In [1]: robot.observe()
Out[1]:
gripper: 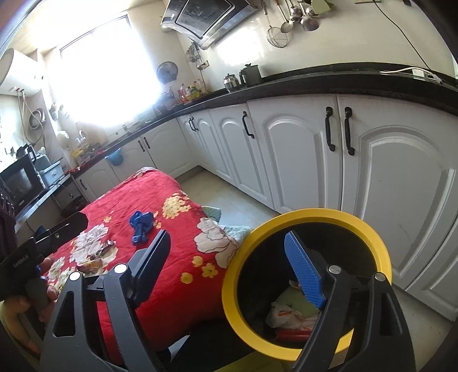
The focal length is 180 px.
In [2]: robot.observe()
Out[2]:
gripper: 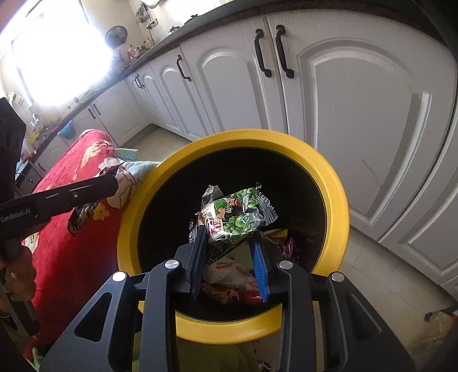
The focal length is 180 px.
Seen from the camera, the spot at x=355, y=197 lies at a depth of 39.9 centimetres.
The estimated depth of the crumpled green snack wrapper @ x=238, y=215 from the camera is 12.5 centimetres.
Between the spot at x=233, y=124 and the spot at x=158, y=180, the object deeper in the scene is the spot at x=233, y=124.
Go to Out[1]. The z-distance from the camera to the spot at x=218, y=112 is 89.5 centimetres.
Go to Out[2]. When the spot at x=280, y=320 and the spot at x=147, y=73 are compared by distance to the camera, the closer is the spot at x=280, y=320.
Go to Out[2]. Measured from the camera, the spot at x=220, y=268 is 30.1 centimetres away.
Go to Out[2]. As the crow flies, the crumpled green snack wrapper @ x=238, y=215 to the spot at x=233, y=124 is 57.2 centimetres.
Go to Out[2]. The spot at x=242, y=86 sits 45.3 centimetres from the camera.
